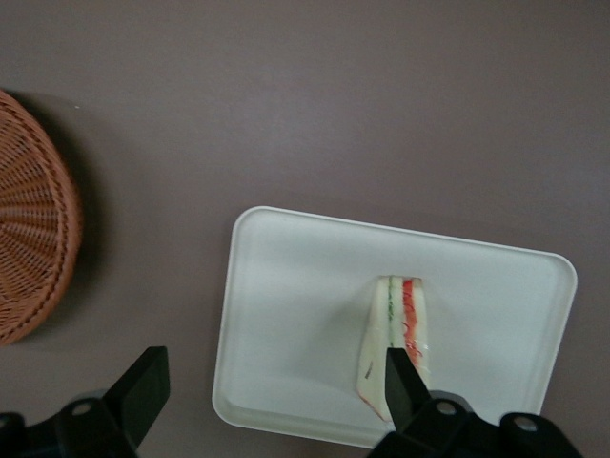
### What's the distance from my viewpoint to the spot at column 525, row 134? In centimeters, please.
38.2

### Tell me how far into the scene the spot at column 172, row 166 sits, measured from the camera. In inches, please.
15.9

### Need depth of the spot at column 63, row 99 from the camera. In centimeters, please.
39.6

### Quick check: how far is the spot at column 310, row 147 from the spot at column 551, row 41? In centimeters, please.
26.2

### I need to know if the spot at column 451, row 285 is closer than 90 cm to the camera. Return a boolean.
true

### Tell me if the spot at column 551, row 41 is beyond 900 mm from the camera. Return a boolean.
false

